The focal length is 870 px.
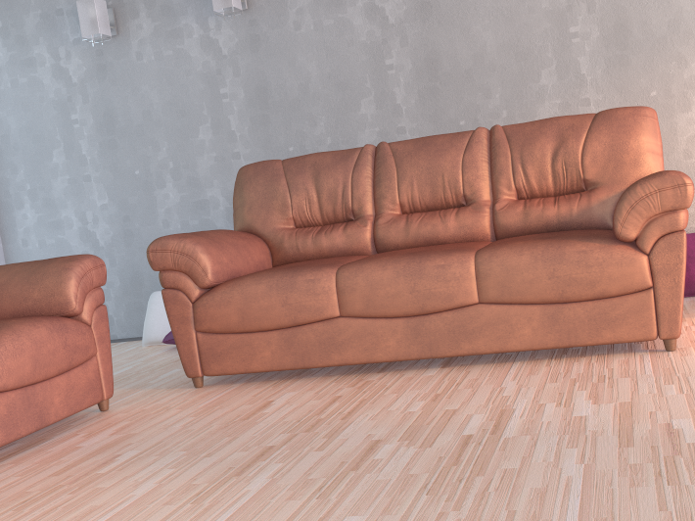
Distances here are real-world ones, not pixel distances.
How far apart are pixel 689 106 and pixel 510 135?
1.28 metres

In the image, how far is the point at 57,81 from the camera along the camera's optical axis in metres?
5.72

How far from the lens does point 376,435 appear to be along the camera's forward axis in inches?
99.6

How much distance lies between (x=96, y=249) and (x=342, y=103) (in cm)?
191

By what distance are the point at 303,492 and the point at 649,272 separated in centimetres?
163

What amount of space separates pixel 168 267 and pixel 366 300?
2.83ft

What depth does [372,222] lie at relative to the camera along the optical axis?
4.06m

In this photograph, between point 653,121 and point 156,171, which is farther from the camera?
point 156,171

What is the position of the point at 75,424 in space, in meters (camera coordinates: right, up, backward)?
(-1.02, -0.62, -3.30)

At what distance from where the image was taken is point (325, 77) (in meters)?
5.19

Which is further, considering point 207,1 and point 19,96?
point 19,96

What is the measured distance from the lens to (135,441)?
289 cm

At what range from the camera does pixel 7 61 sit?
581 cm

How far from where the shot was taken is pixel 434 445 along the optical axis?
2.34 m

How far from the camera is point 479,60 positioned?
4.91 m

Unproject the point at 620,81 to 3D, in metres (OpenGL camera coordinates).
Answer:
(1.48, 0.97, -4.69)

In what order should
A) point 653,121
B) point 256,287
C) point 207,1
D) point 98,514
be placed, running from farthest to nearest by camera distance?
point 207,1, point 653,121, point 256,287, point 98,514

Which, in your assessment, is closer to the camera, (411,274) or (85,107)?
(411,274)

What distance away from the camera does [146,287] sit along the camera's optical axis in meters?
5.68

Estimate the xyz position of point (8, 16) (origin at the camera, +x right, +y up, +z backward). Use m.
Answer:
(-2.17, 1.56, -5.78)

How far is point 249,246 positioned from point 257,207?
305 mm

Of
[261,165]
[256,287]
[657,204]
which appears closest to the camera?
[657,204]

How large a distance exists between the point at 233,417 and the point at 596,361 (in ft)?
4.33
